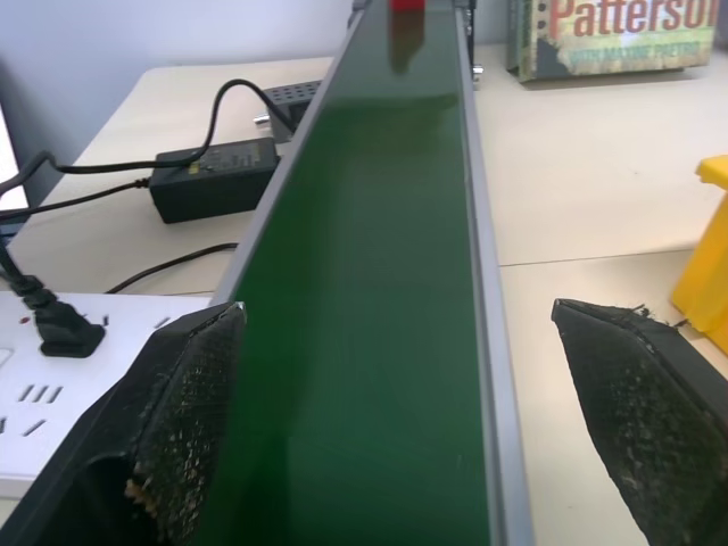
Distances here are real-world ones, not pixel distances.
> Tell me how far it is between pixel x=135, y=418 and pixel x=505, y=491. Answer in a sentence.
The direct distance between pixel x=135, y=418 and pixel x=505, y=491 works out to 8.6 cm.
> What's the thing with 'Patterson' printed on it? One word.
Book
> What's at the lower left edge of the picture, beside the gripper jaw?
It's a white power strip with a black plug in it.
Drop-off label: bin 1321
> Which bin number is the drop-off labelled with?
Bin 1321
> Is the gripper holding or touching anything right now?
No, the jaws are open with nothing held between them.
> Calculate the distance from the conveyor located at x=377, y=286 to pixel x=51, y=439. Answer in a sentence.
Measured in 3D, the distance from the conveyor located at x=377, y=286 to pixel x=51, y=439 is 14.4 cm.
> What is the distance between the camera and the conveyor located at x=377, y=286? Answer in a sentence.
The camera sees the conveyor located at x=377, y=286 at a depth of 15.9 cm.
